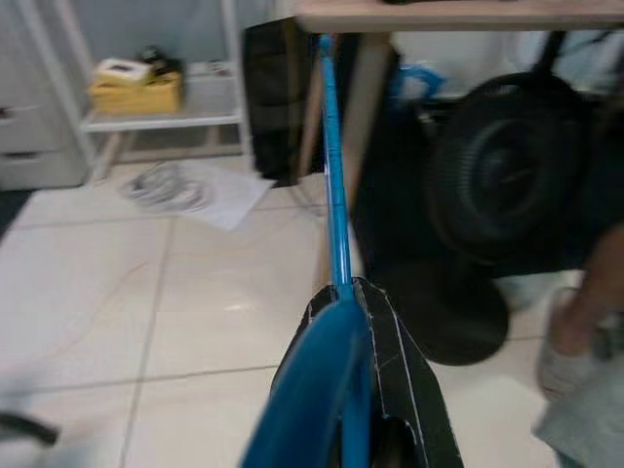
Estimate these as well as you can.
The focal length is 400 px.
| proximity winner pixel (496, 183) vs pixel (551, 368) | Pixel (496, 183) |
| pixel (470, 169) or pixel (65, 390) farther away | Pixel (65, 390) |
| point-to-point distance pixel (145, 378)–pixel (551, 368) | 0.884 m |
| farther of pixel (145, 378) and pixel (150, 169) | Pixel (150, 169) |
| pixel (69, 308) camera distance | 0.977 m |
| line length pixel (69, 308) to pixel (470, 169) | 0.975 m |
